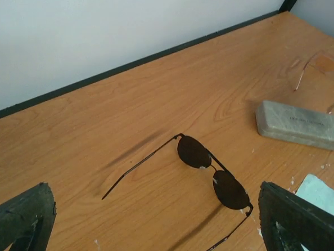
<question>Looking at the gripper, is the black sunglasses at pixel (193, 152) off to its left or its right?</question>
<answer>right</answer>
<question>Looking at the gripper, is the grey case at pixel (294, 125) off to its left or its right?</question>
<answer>right</answer>
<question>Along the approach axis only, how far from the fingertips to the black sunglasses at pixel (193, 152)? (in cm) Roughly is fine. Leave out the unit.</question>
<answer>22</answer>
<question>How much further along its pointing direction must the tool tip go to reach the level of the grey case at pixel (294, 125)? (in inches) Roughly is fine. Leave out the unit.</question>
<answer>12</answer>
